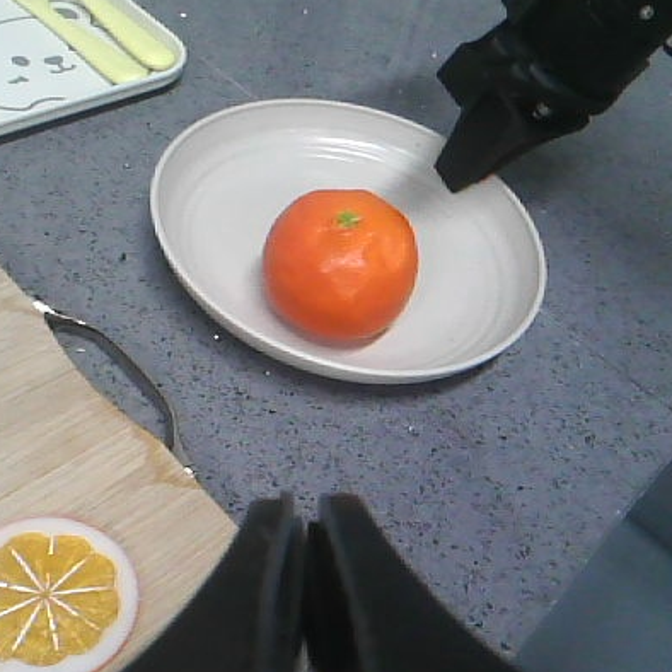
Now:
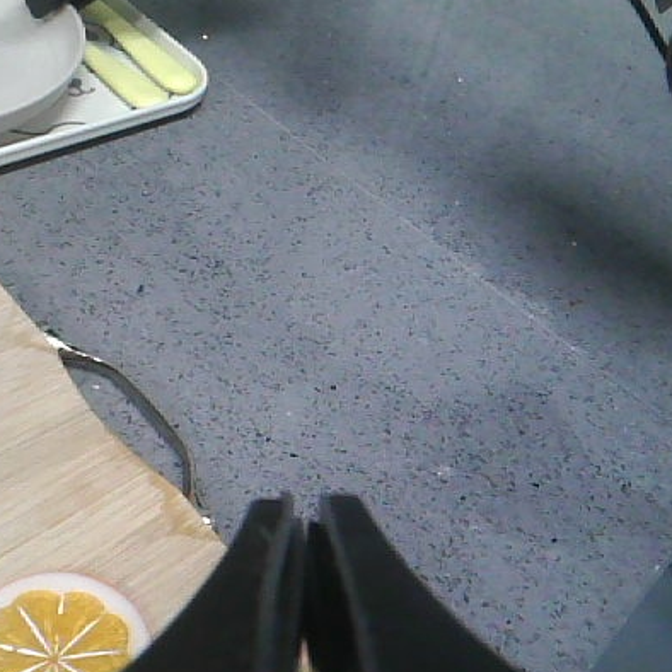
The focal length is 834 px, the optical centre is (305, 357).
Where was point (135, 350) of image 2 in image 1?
[119, 315]
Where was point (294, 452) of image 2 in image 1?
[272, 409]
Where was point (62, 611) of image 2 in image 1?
[52, 552]
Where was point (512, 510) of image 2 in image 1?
[481, 461]
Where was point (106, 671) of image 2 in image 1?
[93, 605]
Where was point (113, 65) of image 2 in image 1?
[93, 43]
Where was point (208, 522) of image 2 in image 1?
[190, 472]
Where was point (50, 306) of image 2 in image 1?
[35, 273]
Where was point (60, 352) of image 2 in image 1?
[46, 315]
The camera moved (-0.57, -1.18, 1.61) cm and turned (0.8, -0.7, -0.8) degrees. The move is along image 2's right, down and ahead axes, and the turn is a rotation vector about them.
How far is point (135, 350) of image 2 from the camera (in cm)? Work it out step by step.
In image 1: (119, 315)
Lens distortion: small
With the camera's turn undone = (119, 315) rotated by (-0.8, 0.7, 0.8) degrees = (130, 324)
Shift in y = 324 - 350 = -26 px
Pixels from centre = 324 - 357 = -33 px
Depth = (focal length × move down - pixels from centre × move ahead) / shift = (834 × (-1.18) - (-33) × 1.61) / (-26) = (-984.12 - (-53.13)) / (-26) = -930.99 / (-26) = 35.8 cm
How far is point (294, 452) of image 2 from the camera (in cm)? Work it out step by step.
In image 1: (272, 409)
Lens distortion: small
With the camera's turn undone = (272, 409) rotated by (-0.8, 0.7, 0.8) degrees = (281, 420)
Shift in y = 420 - 452 = -32 px
Pixels from centre = 420 - 357 = 63 px
Depth = (focal length × move down - pixels from centre × move ahead) / shift = (834 × (-1.18) - 63 × 1.61) / (-32) = (-984.12 - 101.43) / (-32) = -1085.55 / (-32) = 33.9 cm
